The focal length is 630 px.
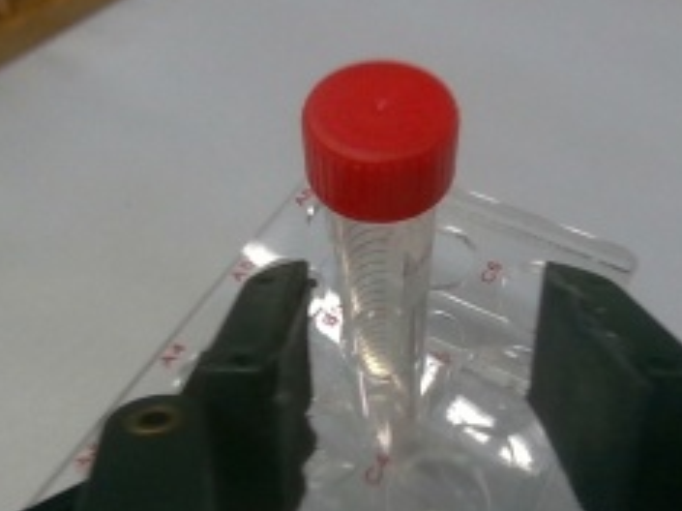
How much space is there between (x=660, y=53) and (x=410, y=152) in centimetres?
26.4

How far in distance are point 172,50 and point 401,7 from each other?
11.8 cm

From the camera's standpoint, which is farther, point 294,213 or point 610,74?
point 610,74

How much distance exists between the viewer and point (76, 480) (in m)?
0.185

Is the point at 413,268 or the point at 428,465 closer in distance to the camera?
the point at 413,268

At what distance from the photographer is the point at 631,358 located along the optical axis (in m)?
0.073

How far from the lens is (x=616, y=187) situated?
0.239 metres

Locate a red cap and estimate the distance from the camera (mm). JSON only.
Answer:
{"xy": [381, 137], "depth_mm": 79}

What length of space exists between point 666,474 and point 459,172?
0.617 feet

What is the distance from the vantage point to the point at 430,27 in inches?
12.34

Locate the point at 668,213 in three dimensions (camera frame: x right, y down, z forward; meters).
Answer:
(0.121, -0.015, 0.229)

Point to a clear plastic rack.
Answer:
[489, 428]

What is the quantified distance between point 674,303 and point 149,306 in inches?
7.03

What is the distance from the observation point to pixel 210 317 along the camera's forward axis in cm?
21.7

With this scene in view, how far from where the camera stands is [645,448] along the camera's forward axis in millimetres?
71

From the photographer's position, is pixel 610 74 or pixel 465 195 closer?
pixel 465 195

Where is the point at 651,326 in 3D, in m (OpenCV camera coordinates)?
(0.040, 0.009, 0.080)

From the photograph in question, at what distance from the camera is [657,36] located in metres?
0.296

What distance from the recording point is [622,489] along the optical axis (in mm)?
74
